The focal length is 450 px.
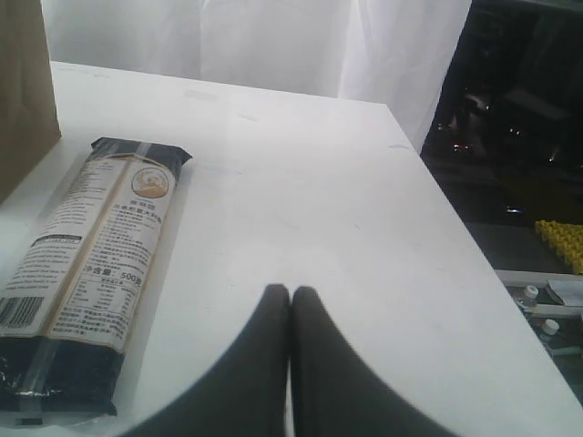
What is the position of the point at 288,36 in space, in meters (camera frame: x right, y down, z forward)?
(-0.004, -0.258, 0.718)

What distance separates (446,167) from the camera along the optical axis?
2104 millimetres

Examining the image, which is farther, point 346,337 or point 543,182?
point 543,182

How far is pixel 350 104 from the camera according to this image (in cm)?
73.4

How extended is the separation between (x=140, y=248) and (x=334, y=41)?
51.3 cm

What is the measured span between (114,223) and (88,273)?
0.055 m

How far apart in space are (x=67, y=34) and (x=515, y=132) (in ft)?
6.318

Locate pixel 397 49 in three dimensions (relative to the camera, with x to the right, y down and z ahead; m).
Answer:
(0.169, -0.236, 0.713)

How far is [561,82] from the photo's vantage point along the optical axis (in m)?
1.874

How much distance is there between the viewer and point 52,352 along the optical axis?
25.7 centimetres

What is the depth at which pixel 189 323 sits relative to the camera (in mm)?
323

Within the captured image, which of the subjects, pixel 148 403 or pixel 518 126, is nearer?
pixel 148 403

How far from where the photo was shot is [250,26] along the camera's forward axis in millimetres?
709

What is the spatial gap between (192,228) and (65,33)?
483mm

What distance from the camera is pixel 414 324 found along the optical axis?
0.355 metres

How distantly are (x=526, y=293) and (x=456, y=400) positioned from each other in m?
0.200

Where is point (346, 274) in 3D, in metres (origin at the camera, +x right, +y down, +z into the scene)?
(0.049, 0.066, 0.391)

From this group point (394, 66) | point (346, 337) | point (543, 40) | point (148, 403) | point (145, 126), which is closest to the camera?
point (148, 403)

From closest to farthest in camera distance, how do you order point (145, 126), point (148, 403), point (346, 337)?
point (148, 403) → point (346, 337) → point (145, 126)

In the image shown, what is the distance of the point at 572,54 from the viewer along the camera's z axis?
1.794m

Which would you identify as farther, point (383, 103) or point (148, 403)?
point (383, 103)

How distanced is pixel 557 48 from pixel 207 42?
1620 mm

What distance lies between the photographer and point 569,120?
79.49 inches
